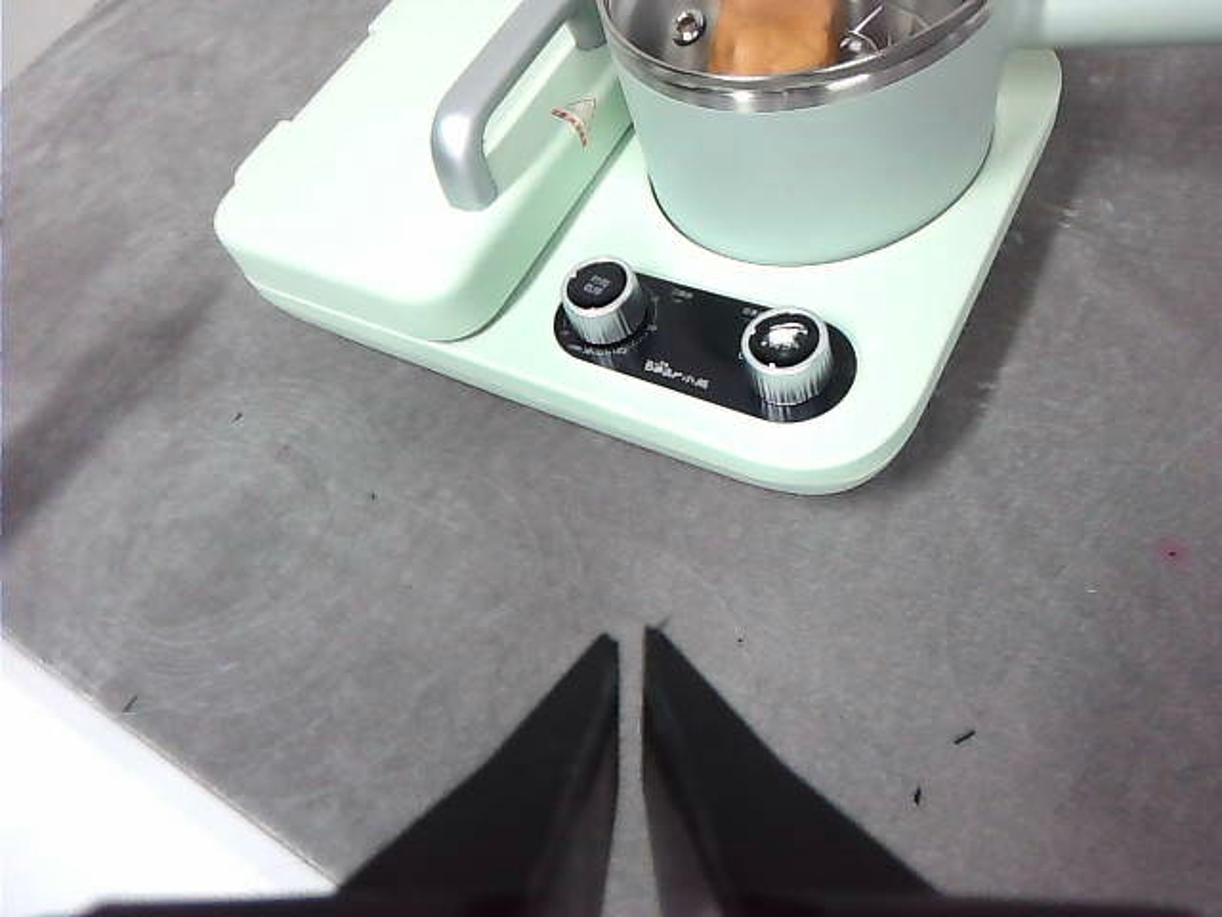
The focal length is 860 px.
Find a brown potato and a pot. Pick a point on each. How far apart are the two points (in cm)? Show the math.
Brown potato: at (766, 37), depth ≈ 32.6 cm
Pot: at (816, 167), depth ≈ 32.1 cm
Difference across the image ≈ 5.4 cm
Depth difference = 32.6 - 32.1 = 0.5 cm
Distance = sqrt(difference across the image^2 + depth difference^2) = sqrt(5.4^2 + 0.5^2) = 5.4 cm
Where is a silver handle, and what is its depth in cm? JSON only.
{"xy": [461, 123], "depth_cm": 36.2}
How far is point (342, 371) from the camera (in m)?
0.479
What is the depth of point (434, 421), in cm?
44.5
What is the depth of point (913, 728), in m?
0.315
